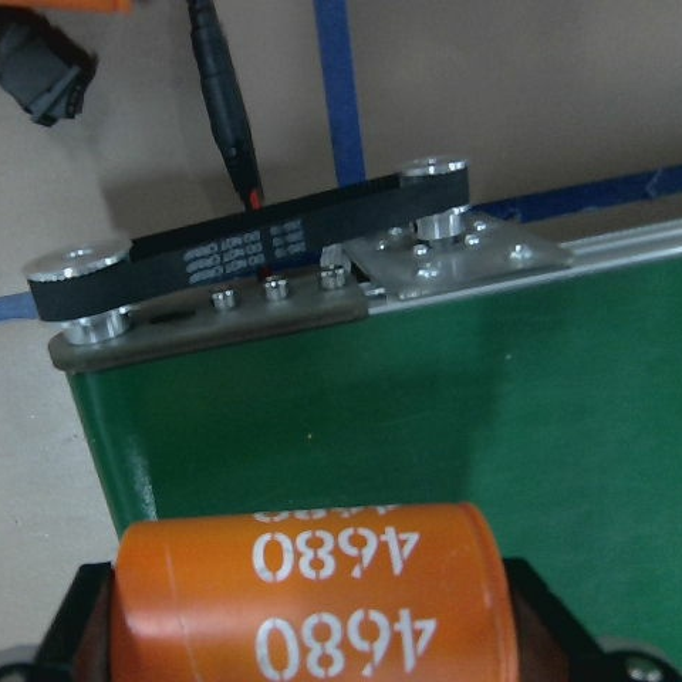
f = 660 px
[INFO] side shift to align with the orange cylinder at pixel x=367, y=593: right: 1.1 centimeters
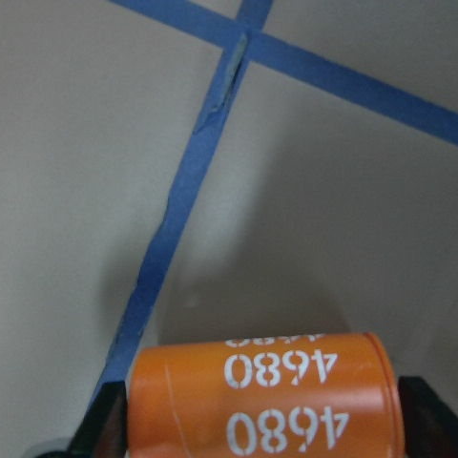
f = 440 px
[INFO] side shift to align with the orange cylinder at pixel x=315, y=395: right: 1.5 centimeters
